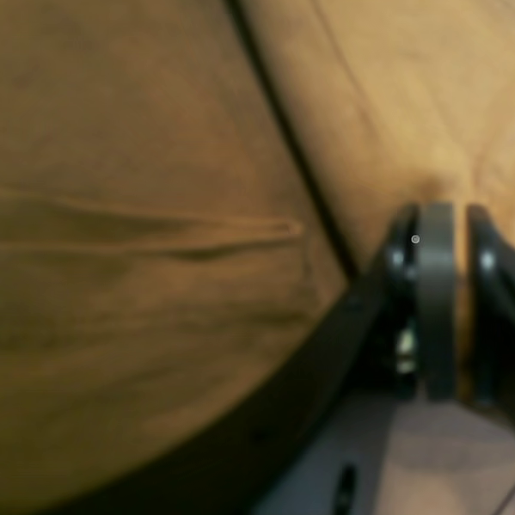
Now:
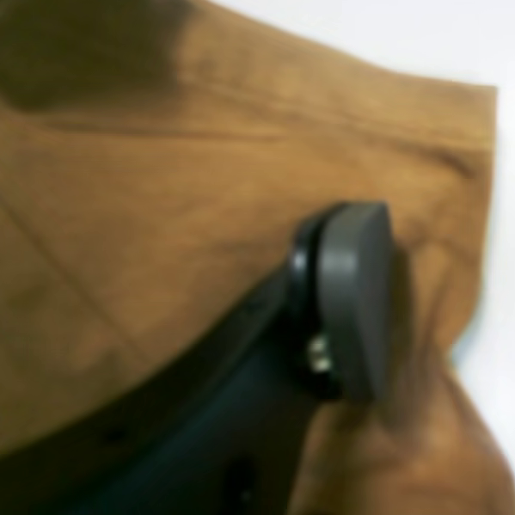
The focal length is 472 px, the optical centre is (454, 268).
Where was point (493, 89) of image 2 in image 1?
out of view
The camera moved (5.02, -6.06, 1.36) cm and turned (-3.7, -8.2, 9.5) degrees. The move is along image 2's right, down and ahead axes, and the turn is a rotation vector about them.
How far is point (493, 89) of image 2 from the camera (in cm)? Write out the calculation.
Same point in image 1: out of view, so can't triangulate
Estimated depth ≈ 13.5 cm
